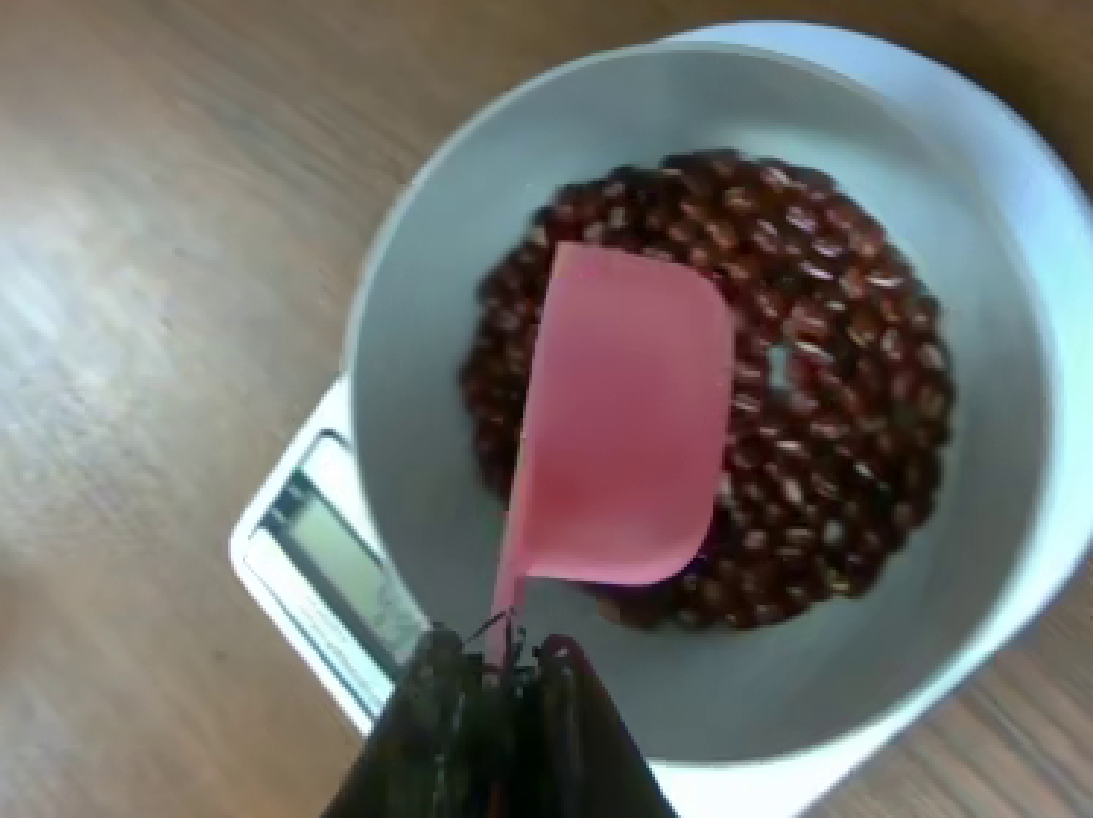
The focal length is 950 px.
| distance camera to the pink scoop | 4.8 inches |
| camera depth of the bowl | 6.7 inches |
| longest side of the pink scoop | 1.7 inches |
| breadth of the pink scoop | 1.0 inches |
